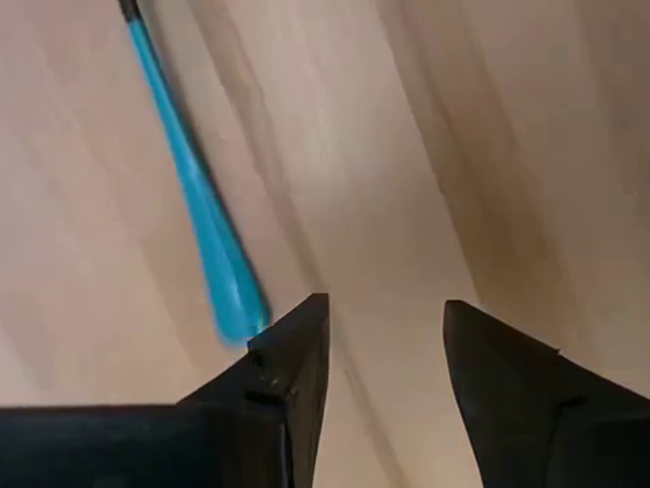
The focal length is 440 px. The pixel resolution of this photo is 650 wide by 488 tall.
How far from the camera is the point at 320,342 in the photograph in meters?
0.086

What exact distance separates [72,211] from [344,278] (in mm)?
89

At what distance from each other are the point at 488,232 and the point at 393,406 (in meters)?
0.063

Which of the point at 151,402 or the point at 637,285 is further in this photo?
the point at 151,402

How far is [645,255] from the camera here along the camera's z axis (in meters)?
0.115

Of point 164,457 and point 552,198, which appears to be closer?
point 164,457

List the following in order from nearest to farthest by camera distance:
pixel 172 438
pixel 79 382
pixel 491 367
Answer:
pixel 172 438 → pixel 491 367 → pixel 79 382

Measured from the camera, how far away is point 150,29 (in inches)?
5.05

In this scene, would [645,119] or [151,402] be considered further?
[151,402]

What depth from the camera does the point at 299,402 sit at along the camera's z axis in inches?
2.73

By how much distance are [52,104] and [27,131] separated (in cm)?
1.2

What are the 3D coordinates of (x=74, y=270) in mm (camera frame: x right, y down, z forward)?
(-82, 9, 150)

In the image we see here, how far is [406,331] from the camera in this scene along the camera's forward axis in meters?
0.133

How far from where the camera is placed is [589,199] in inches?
4.54

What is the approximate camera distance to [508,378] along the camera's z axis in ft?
0.233

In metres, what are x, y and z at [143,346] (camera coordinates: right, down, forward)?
(-0.060, 0.034, 0.151)

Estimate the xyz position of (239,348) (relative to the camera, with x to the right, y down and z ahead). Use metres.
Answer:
(-0.028, 0.034, 0.145)

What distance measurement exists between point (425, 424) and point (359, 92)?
10.3cm

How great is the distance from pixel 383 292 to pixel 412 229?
0.021 m

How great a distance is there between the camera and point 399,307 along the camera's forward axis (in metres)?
0.132

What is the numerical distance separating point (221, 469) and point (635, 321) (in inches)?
4.95

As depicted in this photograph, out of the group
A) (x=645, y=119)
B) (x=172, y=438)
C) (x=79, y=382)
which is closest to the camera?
(x=172, y=438)

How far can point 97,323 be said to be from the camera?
15.2 centimetres
